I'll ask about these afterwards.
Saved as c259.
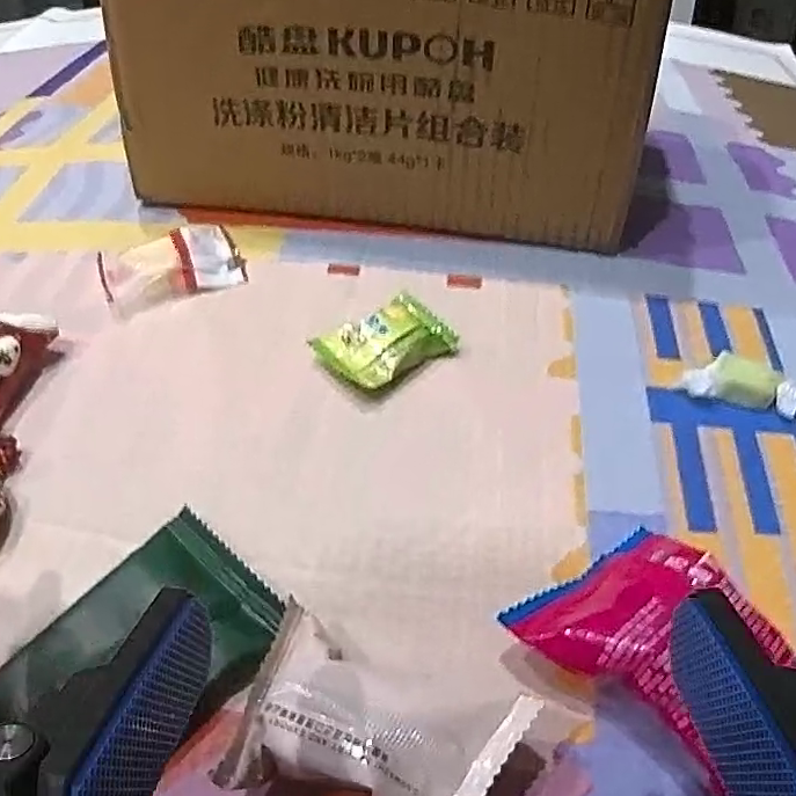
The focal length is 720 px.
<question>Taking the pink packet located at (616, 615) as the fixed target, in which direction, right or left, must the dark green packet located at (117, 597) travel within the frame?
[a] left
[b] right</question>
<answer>[b] right</answer>
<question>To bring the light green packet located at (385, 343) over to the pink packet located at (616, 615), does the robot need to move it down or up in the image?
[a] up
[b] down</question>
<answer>[b] down</answer>
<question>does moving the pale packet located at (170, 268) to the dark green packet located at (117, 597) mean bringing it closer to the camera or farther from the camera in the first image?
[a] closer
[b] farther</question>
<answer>[a] closer</answer>
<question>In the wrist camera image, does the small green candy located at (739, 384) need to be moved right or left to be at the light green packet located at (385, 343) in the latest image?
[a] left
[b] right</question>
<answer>[a] left</answer>
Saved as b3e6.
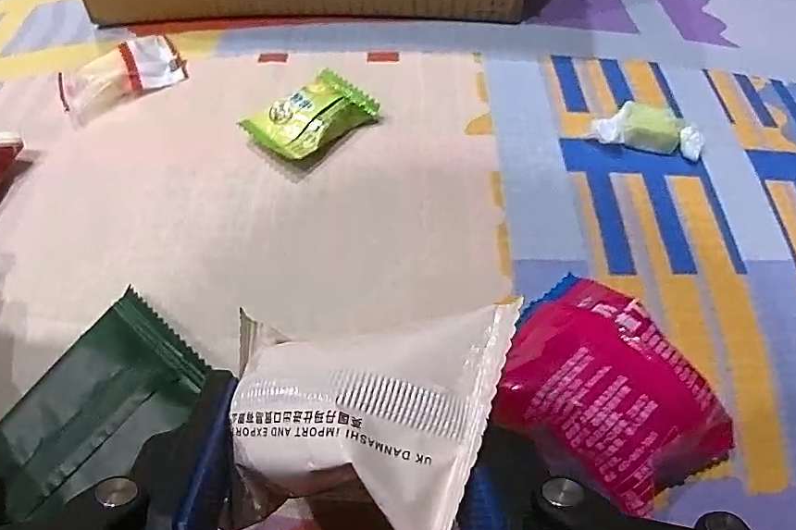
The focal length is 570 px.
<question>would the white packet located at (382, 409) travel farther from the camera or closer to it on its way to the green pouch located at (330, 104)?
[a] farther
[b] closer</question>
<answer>[a] farther</answer>
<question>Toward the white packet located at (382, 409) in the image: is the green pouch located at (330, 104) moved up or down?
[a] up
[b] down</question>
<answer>[b] down</answer>
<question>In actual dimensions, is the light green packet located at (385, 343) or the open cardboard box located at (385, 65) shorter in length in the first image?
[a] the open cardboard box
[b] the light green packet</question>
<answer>[b] the light green packet</answer>
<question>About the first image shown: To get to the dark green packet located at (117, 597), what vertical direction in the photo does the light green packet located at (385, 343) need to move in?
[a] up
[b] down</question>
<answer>[b] down</answer>
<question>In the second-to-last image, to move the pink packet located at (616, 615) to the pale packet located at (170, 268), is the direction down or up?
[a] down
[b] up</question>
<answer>[b] up</answer>
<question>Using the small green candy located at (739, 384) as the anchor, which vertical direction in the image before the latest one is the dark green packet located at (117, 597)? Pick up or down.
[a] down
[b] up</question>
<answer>[a] down</answer>
